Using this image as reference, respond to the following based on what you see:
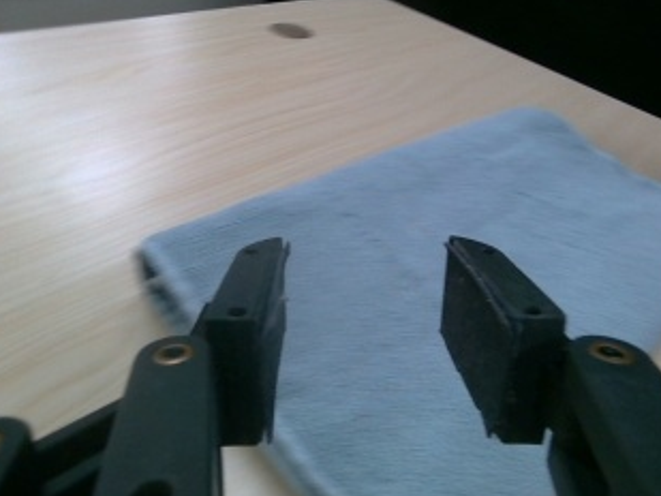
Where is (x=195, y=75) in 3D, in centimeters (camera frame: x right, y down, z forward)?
(-12.0, -15.4, 41.0)

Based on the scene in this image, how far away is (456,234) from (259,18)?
391 millimetres

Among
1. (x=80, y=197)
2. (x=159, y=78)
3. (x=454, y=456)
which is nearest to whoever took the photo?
(x=454, y=456)

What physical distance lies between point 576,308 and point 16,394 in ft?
0.938

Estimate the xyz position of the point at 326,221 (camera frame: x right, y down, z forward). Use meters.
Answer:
(-0.003, -0.017, 0.295)

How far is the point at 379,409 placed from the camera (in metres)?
0.206

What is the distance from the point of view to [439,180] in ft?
1.135

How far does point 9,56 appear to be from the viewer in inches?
14.72

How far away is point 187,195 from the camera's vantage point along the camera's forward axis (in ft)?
0.955

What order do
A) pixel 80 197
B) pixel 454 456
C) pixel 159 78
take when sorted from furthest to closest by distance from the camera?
pixel 159 78 > pixel 80 197 > pixel 454 456

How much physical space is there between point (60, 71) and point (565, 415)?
43.1 centimetres

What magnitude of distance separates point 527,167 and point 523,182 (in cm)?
2.5

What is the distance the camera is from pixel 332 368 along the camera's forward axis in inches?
8.55

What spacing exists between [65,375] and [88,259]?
0.221ft

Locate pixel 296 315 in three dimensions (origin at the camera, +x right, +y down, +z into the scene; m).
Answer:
(-0.018, 0.034, 0.236)

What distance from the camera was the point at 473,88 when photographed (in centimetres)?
50.7

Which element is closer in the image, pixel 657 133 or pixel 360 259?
pixel 360 259

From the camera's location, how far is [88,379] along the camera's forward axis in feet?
0.640

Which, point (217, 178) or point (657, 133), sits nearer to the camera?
point (217, 178)

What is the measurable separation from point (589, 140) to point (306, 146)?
291 mm

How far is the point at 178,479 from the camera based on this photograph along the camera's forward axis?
0.048m

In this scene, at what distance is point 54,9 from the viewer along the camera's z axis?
135.0cm

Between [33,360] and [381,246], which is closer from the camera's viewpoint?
[33,360]
